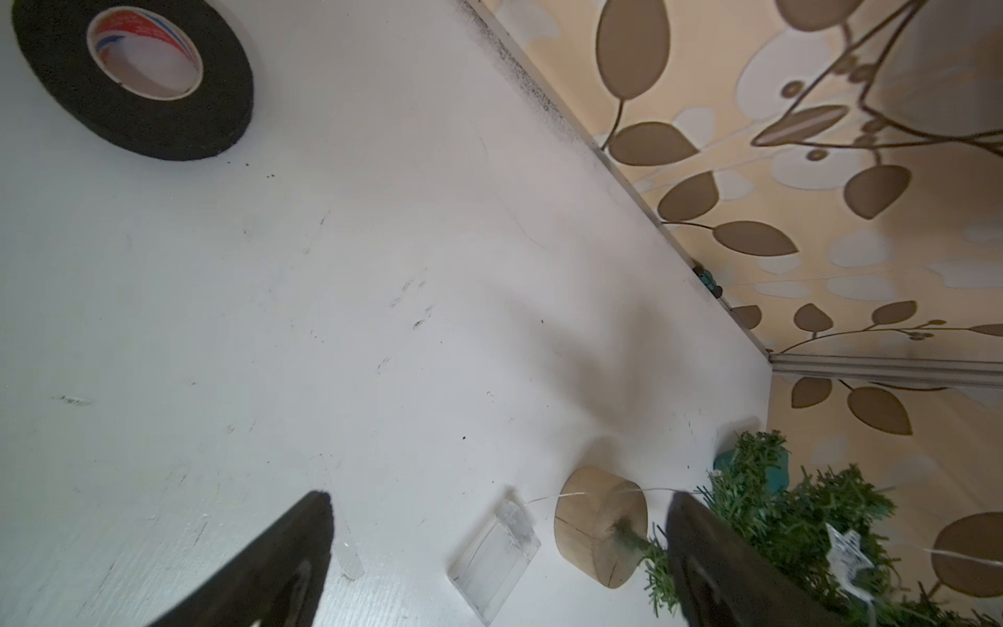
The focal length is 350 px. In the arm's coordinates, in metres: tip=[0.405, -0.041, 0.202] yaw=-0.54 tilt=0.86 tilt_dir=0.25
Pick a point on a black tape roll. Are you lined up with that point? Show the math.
Black tape roll: pixel (183, 129)
Spot straight below the gripper: (329, 413)
Error right in the image ~ -0.083 m
Error up in the image ~ 0.153 m
Image right, in the arm's axes = (cos(yaw), sin(yaw)) = (cos(-0.54), sin(-0.54)) = (0.858, -0.514)
Image up, in the arm's axes = (-sin(yaw), cos(yaw)) = (0.514, 0.858)
Move = error right * image right + error up * image up = -0.083 * (0.858, -0.514) + 0.153 * (0.514, 0.858) = (0.007, 0.174) m
Goal = tip + move = (0.405, -0.041) + (0.007, 0.174) = (0.412, 0.133) m
Distance to move = sqrt(0.007**2 + 0.174**2) = 0.174 m
Lined up (within 0.02 m)? 0.174 >= 0.02, so no
